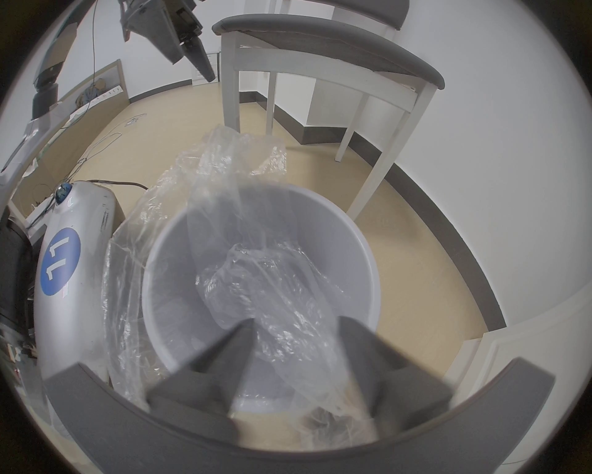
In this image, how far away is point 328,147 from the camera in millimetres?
753

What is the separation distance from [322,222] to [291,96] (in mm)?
817

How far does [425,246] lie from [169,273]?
2.388 feet

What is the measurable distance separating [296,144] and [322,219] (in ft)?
2.215

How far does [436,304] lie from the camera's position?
388 mm

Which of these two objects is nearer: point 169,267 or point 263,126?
point 169,267

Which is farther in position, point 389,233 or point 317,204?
point 389,233

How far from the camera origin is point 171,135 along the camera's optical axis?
65.1 centimetres

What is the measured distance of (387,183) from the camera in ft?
2.205

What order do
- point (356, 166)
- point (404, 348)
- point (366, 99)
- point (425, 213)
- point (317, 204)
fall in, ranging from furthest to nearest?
point (356, 166)
point (425, 213)
point (366, 99)
point (404, 348)
point (317, 204)

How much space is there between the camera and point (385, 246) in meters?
0.473

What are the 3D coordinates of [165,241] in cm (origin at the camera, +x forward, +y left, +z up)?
(13.2, 13.0, -0.4)

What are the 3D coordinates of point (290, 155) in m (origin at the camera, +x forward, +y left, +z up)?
(0.652, 0.023, 0.357)

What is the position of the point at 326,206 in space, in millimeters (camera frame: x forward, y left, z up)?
(186, -36, 37)

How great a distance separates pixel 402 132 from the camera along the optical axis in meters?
0.237

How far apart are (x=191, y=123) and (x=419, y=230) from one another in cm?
133.8

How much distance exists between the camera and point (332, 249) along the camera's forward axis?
7.96 inches

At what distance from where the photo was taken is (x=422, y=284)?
0.420m

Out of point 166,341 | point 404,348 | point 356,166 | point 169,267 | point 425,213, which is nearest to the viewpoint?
point 166,341

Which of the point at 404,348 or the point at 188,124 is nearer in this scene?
the point at 404,348

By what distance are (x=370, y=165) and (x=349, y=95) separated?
0.359m

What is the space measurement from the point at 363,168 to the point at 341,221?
0.668 meters

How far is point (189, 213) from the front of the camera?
0.153 m
